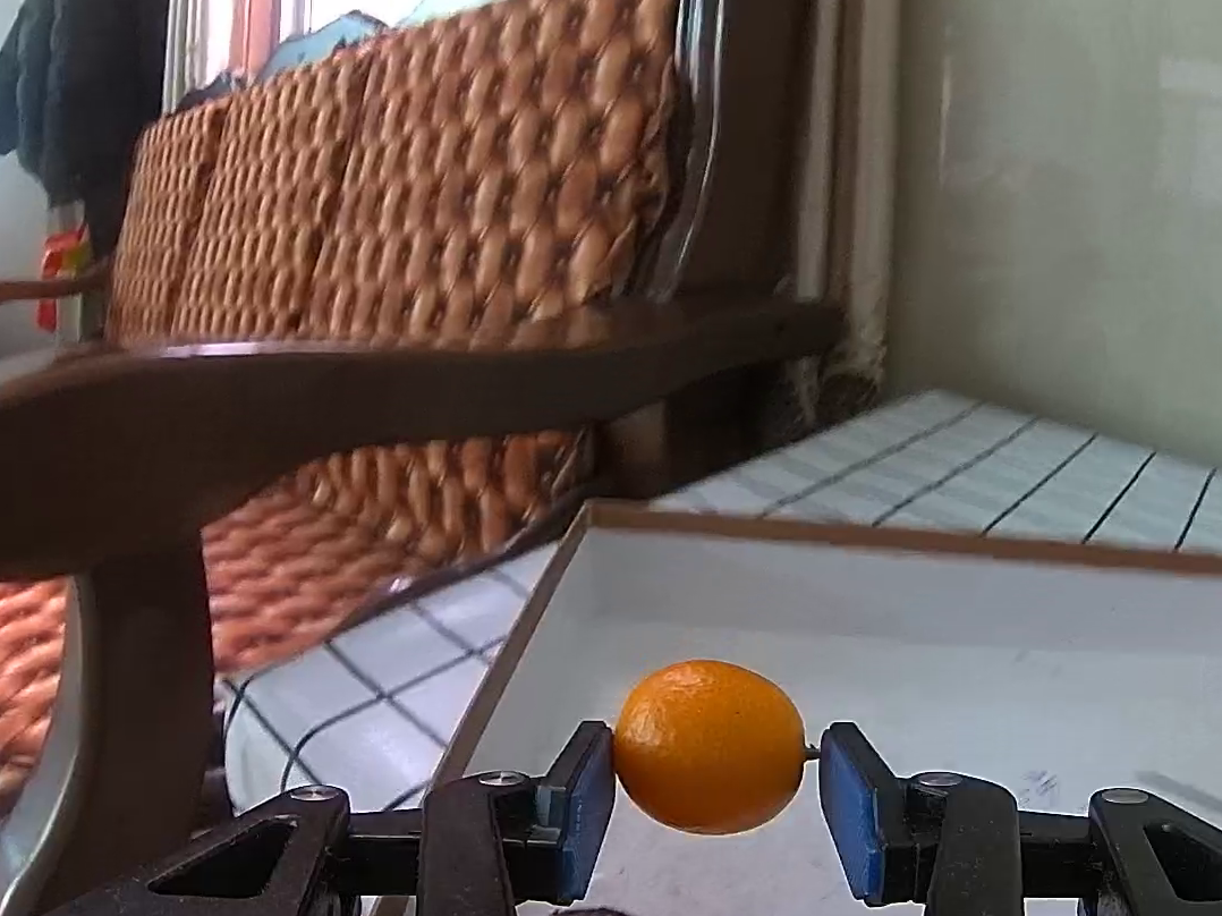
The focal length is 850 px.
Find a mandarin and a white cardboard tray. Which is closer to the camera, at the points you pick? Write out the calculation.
Mandarin: at (711, 745), depth ≈ 13.7 cm
White cardboard tray: at (1006, 601), depth ≈ 30.5 cm
Compare the depths: 13.7 < 30.5
Closer to the camera: mandarin
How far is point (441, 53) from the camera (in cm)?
70.6
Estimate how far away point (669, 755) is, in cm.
13.7
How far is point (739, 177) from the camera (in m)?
0.588
